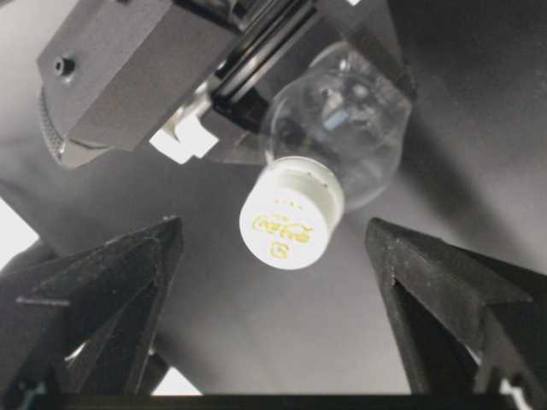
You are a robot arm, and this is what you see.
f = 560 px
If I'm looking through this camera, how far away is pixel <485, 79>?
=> 33.4 cm.
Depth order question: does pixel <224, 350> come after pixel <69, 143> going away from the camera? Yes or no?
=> Yes.
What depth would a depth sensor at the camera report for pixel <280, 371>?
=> 48.6 cm.
